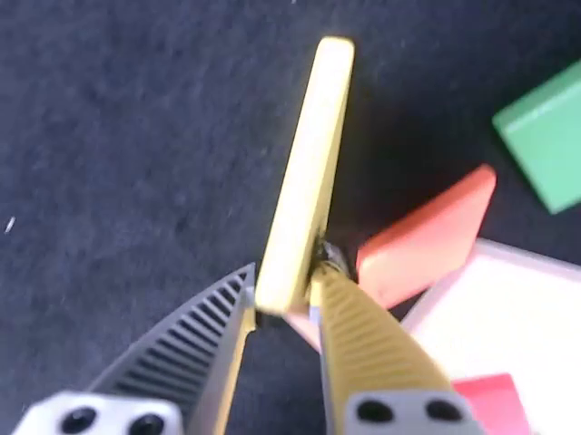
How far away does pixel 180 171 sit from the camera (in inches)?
4.93

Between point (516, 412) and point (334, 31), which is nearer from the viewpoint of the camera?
point (334, 31)

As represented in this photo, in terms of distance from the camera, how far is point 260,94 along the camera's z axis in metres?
0.109

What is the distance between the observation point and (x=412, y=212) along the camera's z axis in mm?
131

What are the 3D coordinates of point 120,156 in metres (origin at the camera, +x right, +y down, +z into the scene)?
(-0.048, -0.017, 0.123)

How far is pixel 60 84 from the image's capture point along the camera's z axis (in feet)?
0.361

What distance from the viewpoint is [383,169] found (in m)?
0.122

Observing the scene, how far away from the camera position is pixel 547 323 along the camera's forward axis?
15.5 cm

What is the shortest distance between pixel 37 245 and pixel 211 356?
0.095 meters

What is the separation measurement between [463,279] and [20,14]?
0.152 meters

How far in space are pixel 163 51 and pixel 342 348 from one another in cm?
8.3

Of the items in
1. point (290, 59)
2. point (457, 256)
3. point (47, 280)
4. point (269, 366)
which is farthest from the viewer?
point (269, 366)

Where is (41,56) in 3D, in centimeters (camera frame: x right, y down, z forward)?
(-6.1, -4.0, 10.6)

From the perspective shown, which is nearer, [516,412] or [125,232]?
[125,232]

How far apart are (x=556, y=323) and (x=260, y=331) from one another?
4.44 inches

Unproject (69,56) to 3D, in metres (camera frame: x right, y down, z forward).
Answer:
(-0.054, -0.040, 0.105)

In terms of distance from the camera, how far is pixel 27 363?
19.8 centimetres

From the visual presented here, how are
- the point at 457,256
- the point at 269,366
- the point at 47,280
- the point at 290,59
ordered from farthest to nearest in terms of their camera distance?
the point at 269,366
the point at 47,280
the point at 457,256
the point at 290,59

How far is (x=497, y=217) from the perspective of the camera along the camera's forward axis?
0.128m

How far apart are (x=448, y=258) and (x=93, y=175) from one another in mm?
115

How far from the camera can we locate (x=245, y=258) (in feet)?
0.478

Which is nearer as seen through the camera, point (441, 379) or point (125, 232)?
point (441, 379)
